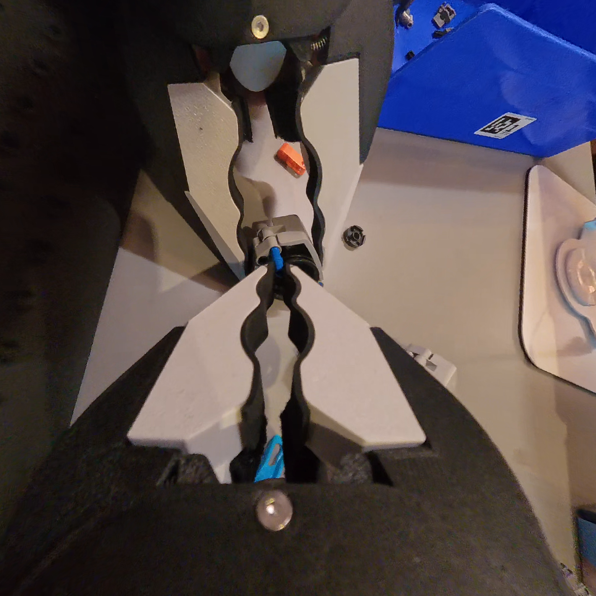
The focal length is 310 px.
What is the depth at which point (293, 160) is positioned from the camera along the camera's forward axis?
0.688 feet

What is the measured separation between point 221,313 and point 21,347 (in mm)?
92

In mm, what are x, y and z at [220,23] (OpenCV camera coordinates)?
(-26, -91, 100)

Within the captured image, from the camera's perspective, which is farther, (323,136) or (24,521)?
(323,136)

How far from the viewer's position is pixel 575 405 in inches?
12.52

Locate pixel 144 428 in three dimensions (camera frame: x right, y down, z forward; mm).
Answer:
(-33, 28, 63)

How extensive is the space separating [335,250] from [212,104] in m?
0.128

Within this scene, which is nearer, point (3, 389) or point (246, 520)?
point (246, 520)

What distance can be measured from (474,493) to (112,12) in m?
0.250

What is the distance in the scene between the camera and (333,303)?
0.107m

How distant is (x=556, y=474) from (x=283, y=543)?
0.352 m

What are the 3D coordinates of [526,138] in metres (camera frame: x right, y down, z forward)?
(0.221, -0.156, 0.317)

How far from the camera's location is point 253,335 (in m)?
0.099

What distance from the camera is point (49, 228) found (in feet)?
0.424

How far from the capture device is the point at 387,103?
22.8 cm

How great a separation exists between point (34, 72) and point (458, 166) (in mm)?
319

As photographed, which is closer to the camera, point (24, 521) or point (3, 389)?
point (24, 521)

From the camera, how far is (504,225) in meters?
0.317

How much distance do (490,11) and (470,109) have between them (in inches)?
3.86

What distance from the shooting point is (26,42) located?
0.445ft

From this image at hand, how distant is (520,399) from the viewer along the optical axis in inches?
11.15
